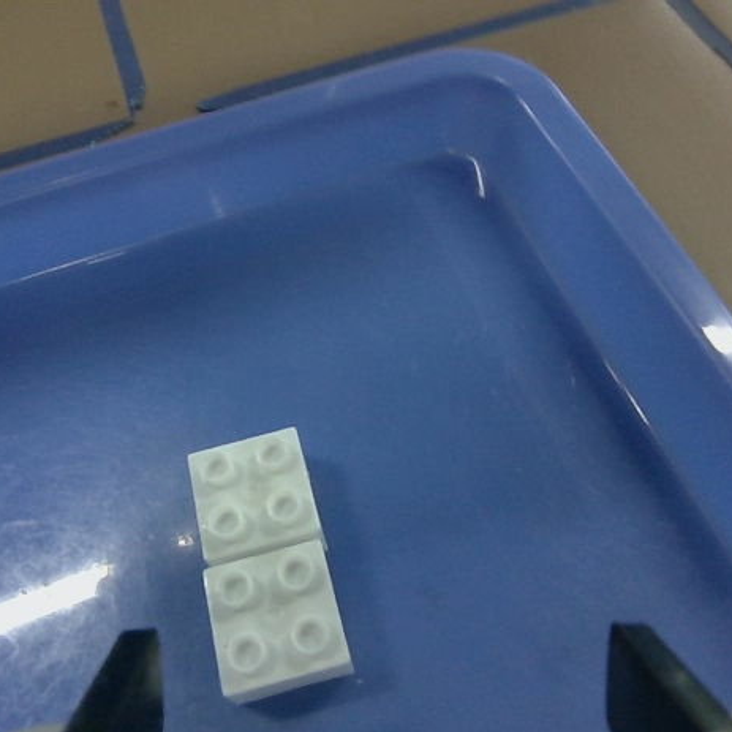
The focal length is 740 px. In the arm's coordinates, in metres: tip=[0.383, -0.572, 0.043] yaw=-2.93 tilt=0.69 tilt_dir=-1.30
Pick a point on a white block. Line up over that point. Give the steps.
White block: pixel (271, 601)
Where the gripper would land: (380, 681)
Error right in the image ≈ -0.027 m
Error up in the image ≈ 0.016 m
Image right, in the arm's axes = (cos(yaw), sin(yaw)) = (cos(-2.93), sin(-2.93)) = (-0.978, -0.210)
Image up, in the arm's axes = (-sin(yaw), cos(yaw)) = (0.210, -0.978)
Move = error right * image right + error up * image up = -0.027 * (-0.978, -0.210) + 0.016 * (0.210, -0.978) = (0.030, -0.010) m
Goal = tip + move = (0.383, -0.572) + (0.030, -0.010) = (0.413, -0.582) m
Distance to move = sqrt(0.030^2 + (-0.010)^2) = 0.032 m
Lined up to begin with (within 0.02 m)? 0.032 >= 0.02, so no
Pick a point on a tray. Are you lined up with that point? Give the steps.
Tray: pixel (402, 261)
Where the gripper would land: (380, 681)
Error right in the image ≈ 0.015 m
Error up in the image ≈ 0.140 m
Image right, in the arm's axes = (cos(yaw), sin(yaw)) = (cos(-2.93), sin(-2.93)) = (-0.978, -0.210)
Image up, in the arm's axes = (-sin(yaw), cos(yaw)) = (0.210, -0.978)
Move = error right * image right + error up * image up = 0.015 * (-0.978, -0.210) + 0.140 * (0.210, -0.978) = (0.015, -0.140) m
Goal = tip + move = (0.383, -0.572) + (0.015, -0.140) = (0.398, -0.712) m
Distance to move = sqrt(0.015^2 + (-0.140)^2) = 0.141 m
Lined up (within 0.02 m)? 0.141 >= 0.02, so no
